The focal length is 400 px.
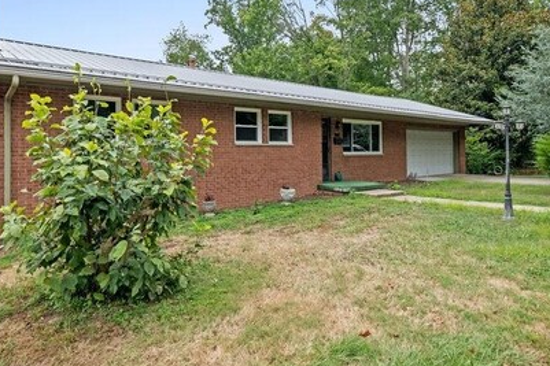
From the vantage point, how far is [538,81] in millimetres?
14380

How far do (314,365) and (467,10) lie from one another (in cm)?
2308

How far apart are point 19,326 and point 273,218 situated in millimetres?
5124

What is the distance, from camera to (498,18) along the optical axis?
20196 mm

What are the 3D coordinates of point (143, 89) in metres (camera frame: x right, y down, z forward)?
(-2.70, -1.92, 7.99)

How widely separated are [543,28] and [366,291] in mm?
16402

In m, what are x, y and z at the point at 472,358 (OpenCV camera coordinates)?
(1.32, 1.16, 2.81)

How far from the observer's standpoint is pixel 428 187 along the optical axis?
13429mm

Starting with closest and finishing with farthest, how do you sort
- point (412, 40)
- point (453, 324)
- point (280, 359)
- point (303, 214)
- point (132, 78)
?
point (280, 359)
point (453, 324)
point (132, 78)
point (303, 214)
point (412, 40)

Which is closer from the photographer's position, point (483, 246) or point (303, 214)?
point (483, 246)

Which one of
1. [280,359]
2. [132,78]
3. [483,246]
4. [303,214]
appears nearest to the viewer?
[280,359]

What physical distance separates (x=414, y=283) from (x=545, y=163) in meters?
9.66

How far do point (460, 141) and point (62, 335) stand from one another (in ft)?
61.8

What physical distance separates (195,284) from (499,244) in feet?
14.2

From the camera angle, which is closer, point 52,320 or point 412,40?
point 52,320

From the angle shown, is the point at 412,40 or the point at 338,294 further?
the point at 412,40

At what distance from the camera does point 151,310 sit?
3.59 meters

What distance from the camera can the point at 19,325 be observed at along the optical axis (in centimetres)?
346

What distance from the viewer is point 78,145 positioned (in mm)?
3305

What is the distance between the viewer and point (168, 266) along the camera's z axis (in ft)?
12.6

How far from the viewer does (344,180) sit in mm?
13512

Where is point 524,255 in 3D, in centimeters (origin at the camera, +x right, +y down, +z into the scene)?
(318, 91, 525)

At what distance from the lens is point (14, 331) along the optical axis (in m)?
3.37
